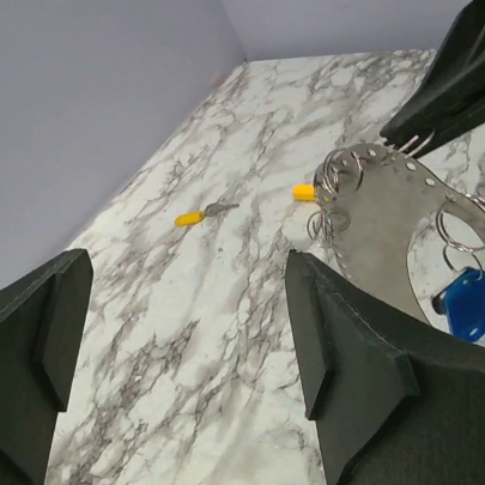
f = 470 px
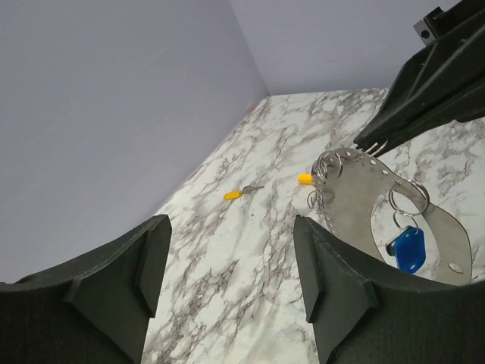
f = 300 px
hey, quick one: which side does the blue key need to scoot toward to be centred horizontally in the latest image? left
